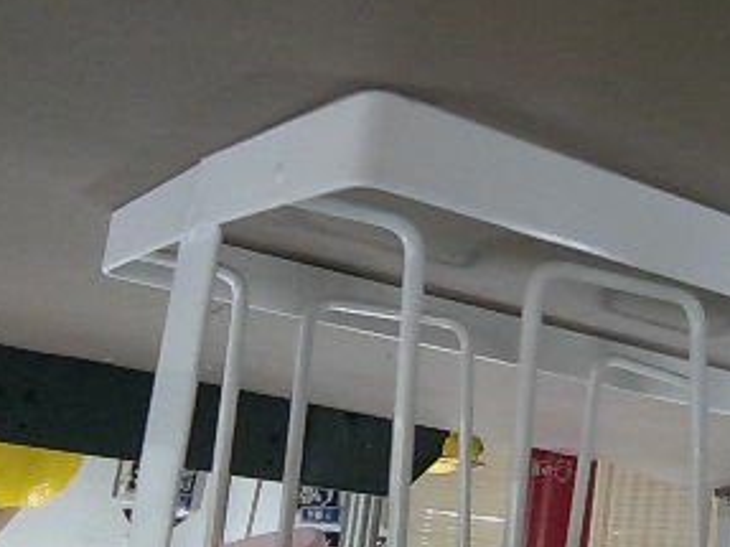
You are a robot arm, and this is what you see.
Which of the surface at column 530, row 39 and the surface at column 591, row 169 is at the front, depth-wise?
The surface at column 530, row 39.
Estimate the real-world distance between the surface at column 591, row 169 and the surface at column 726, row 52.
5.0 cm.
Work out how much farther the surface at column 250, row 44 lies from the camera than the surface at column 726, row 52 does.
2.5 cm.
If you stretched a string from the surface at column 571, row 370 straight to the surface at column 530, row 39, how long would it be?
20.3 cm.
